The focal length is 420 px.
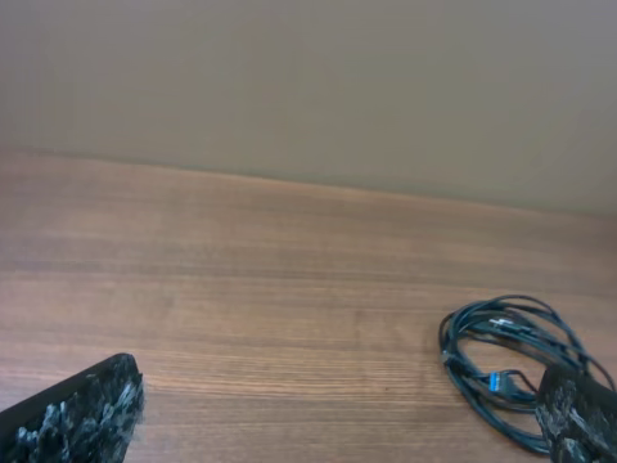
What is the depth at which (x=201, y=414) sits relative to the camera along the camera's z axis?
28.2 centimetres

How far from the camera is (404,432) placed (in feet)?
0.928

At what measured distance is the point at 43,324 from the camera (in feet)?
1.098

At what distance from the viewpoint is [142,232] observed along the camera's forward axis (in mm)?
462

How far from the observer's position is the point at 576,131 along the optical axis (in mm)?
601

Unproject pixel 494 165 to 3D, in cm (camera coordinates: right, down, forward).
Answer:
(29.1, -10.4, 62.8)

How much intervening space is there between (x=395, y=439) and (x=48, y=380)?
0.778 feet

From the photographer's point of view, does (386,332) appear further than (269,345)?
Yes

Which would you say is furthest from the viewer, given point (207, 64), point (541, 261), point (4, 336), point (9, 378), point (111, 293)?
point (207, 64)

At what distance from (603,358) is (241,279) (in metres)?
0.354

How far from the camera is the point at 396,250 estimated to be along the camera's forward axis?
49.3 centimetres

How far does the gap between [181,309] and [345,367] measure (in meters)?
0.147

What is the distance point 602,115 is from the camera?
588mm

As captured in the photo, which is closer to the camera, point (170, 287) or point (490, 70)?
point (170, 287)

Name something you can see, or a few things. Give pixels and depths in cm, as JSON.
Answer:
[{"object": "small blue connector", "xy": [496, 378], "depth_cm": 31.4}]

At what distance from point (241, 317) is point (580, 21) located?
57.2 centimetres

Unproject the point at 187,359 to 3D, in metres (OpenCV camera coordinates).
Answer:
(-0.090, 0.096, 0.320)

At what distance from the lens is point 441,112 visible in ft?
1.924
